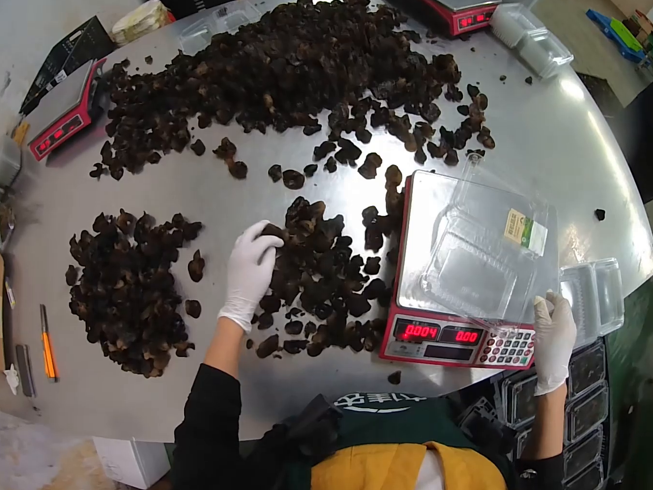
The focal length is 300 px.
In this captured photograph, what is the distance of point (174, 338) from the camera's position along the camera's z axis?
0.495m

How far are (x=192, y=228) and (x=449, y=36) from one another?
2.897ft

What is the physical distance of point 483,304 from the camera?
0.401m

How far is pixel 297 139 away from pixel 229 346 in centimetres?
43.3

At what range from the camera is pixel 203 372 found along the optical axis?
0.369 metres

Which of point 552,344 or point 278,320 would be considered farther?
point 278,320

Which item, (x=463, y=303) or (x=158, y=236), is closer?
(x=463, y=303)

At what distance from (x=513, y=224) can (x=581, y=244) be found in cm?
31.9

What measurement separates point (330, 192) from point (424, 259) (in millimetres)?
234

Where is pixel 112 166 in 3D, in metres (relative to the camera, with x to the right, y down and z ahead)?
(-0.572, -0.209, 0.619)

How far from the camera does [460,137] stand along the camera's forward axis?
57.6cm

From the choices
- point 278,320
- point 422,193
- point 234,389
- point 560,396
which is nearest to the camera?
point 560,396

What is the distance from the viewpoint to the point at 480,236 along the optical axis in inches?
16.77

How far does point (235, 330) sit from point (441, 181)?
1.272 ft

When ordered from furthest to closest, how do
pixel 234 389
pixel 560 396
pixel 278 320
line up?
1. pixel 278 320
2. pixel 234 389
3. pixel 560 396

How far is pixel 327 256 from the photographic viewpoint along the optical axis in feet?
1.693

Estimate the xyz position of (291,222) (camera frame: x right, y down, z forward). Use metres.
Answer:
(-0.063, -0.040, 0.531)

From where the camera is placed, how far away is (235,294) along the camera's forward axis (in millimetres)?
398

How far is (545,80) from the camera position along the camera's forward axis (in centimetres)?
64.1

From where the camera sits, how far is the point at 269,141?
609 mm

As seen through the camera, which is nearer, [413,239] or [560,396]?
[560,396]

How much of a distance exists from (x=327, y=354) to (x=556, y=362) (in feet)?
1.210

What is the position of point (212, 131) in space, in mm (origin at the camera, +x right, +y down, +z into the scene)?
(-270, -265, 626)
